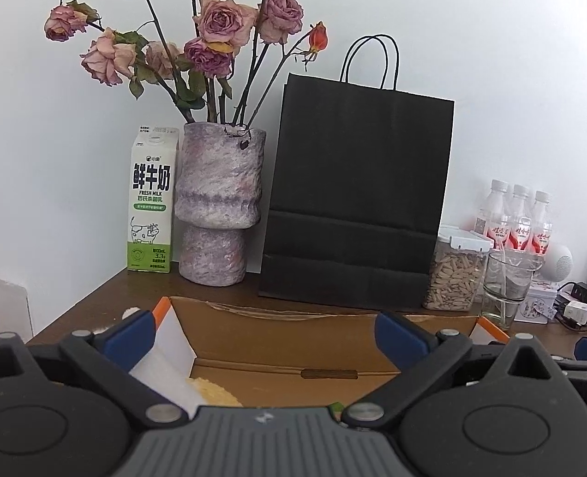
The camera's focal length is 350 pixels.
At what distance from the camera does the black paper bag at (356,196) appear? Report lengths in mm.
Somewhere near 485 millimeters.

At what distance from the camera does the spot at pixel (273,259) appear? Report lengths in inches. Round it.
Depth: 20 inches.

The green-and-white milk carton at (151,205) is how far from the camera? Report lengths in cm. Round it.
Somewhere near 50 centimeters.

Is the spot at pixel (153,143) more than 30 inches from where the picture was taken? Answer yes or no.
no

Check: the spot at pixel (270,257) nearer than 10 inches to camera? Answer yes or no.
no

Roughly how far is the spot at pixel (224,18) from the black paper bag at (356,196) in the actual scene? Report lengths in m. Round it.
I get 0.30 meters.

